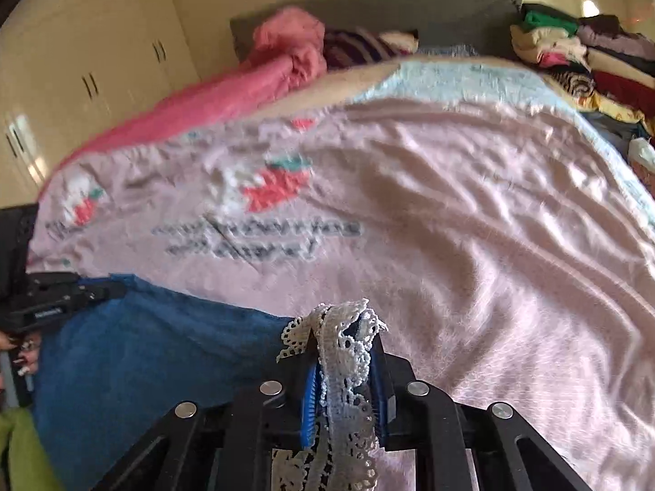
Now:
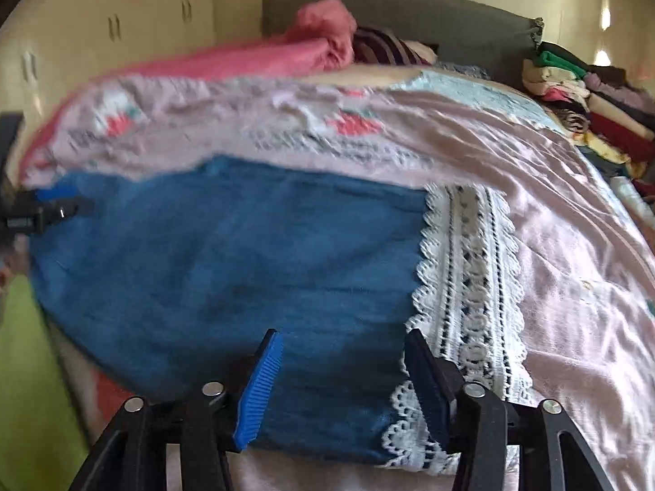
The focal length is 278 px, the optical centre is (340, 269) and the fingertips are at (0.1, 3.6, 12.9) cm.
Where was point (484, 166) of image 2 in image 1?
[430, 232]
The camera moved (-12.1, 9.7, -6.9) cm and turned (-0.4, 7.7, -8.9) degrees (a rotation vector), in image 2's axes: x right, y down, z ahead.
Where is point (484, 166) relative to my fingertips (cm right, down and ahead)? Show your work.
Match in image 1: (430, 232)
Lens distortion: too large to triangulate
Depth ≈ 27.5 cm
Right of the camera ≈ 16.7 cm
Down from the camera ≈ -11.9 cm
Offset = (right, down, depth) - fingertips = (16.7, -11.9, 27.5) - (0.1, 3.6, 12.9) = (16.6, -15.5, 14.6) cm
Between the fingers? no
